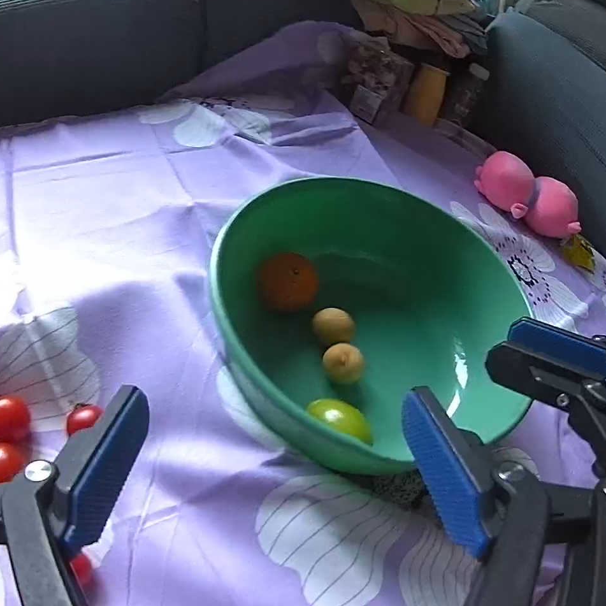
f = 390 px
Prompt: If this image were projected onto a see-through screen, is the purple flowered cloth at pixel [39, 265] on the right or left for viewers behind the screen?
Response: Right

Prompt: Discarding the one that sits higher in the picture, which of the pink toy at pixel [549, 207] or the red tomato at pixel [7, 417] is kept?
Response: The red tomato

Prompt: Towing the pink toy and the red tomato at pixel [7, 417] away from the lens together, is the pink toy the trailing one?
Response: No

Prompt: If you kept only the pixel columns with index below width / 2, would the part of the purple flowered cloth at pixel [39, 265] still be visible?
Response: Yes

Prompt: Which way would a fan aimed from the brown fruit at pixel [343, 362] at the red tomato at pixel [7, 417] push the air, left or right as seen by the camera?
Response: Left

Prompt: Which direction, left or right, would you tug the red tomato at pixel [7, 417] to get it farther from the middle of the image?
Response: Left

